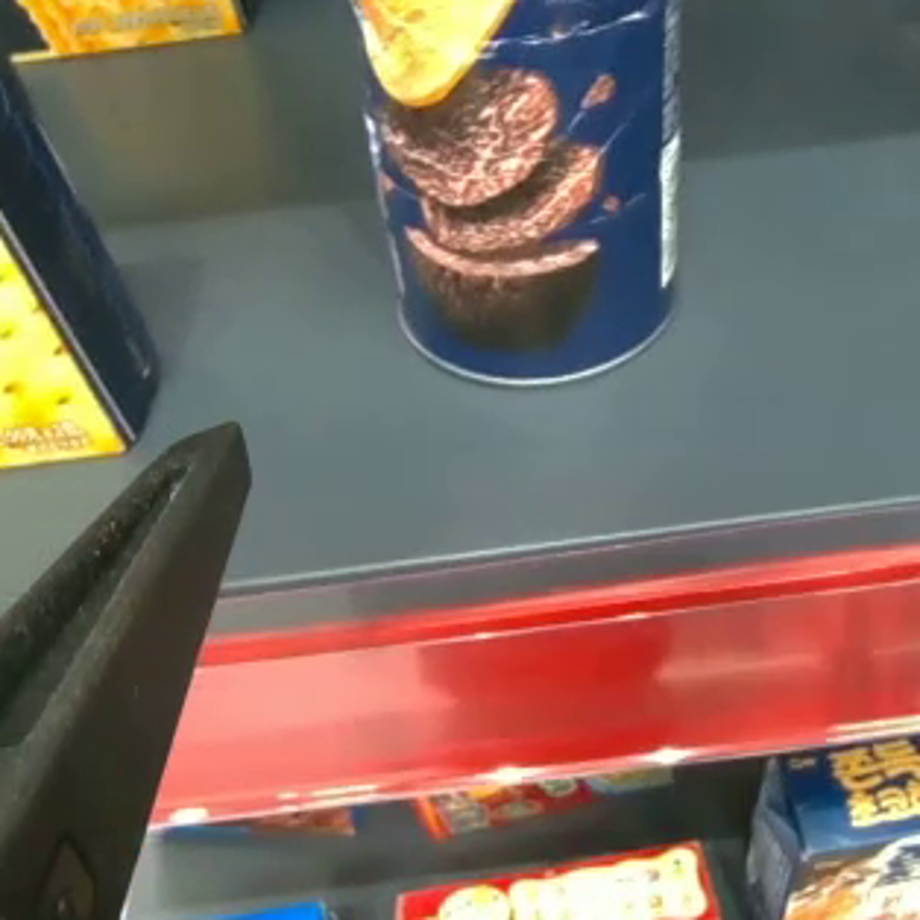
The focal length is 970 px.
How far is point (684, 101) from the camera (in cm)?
28.7
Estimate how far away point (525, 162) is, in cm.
17.5
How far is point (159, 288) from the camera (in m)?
0.251
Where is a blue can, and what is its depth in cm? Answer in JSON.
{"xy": [522, 112], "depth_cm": 16.7}
